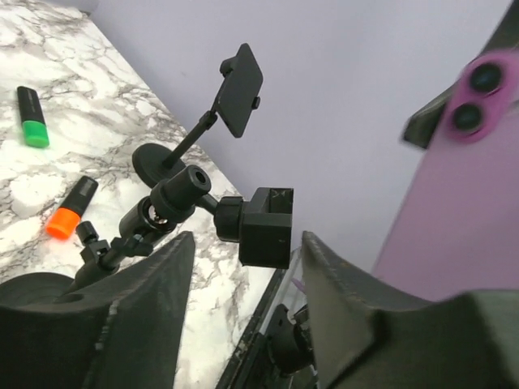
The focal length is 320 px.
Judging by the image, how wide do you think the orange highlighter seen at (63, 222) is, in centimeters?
The real width of the orange highlighter seen at (63, 222) is roughly 2.6 cm.
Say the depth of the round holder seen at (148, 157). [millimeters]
The z-distance from the camera to the round holder seen at (148, 157) is 551 mm.
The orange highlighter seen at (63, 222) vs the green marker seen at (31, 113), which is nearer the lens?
Depth-wise, of the orange highlighter seen at (63, 222) and the green marker seen at (31, 113), the nearer is the orange highlighter.
